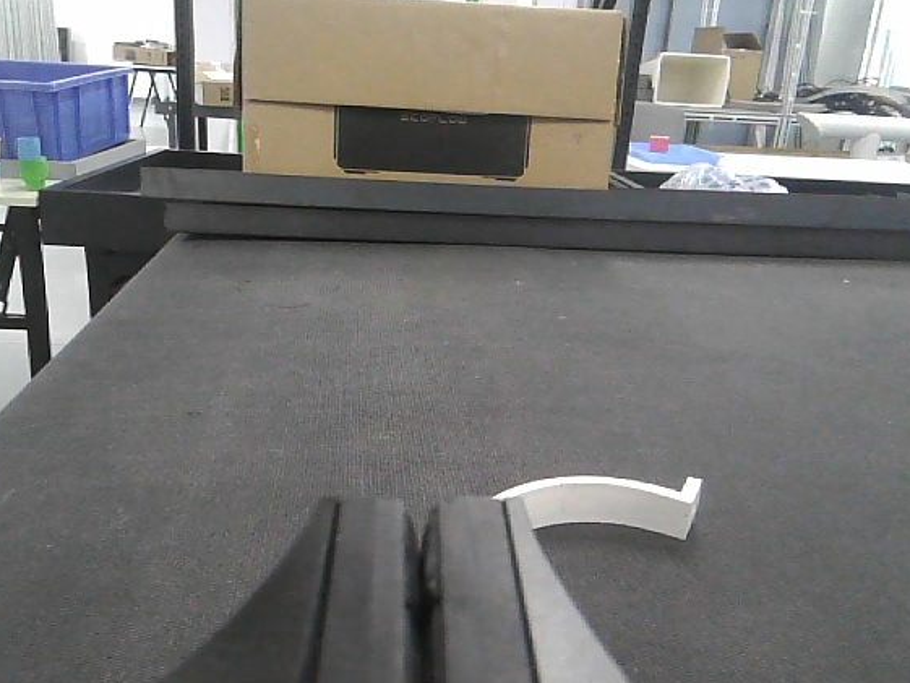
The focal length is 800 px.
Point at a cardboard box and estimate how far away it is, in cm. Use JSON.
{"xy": [467, 91], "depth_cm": 96.7}
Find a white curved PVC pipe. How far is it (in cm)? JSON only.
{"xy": [579, 497], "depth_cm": 41.7}
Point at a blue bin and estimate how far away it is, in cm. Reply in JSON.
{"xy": [72, 106], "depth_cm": 153.1}
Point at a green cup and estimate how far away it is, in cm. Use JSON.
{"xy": [31, 167], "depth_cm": 137.1}
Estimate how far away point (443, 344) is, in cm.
66.3
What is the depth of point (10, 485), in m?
0.431
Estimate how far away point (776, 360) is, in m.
0.672
